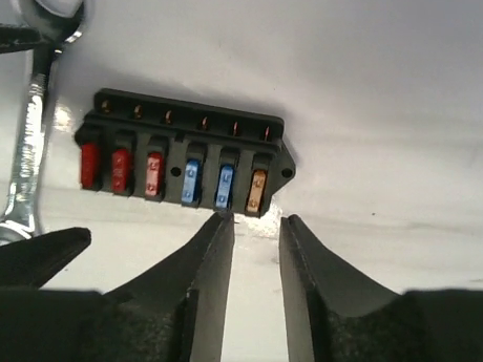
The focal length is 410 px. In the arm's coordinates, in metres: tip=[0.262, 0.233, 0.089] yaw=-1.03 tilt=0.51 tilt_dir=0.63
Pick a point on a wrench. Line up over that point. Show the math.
Wrench: at (16, 225)
Going straight down, the gripper lands at: (257, 174)
Error right in the picture ≈ -0.144 m
Error up in the picture ≈ -0.044 m
Picture right, in the arm's axes = (cos(yaw), sin(yaw)) = (cos(-1.03), sin(-1.03)) = (0.515, -0.857)
Picture up, in the arm's axes = (-sin(yaw), cos(yaw)) = (0.857, 0.515)
Move = error right · picture right + error up · picture up = -0.144 · (0.515, -0.857) + (-0.044) · (0.857, 0.515) = (-0.112, 0.101) m
New position = tip + move = (0.262, 0.233) + (-0.112, 0.101) = (0.150, 0.334) m
Length of the move = √((-0.112)² + 0.101²) = 0.151 m
Lined up before the move (within 0.02 m)? 0.151 ≥ 0.02, so no
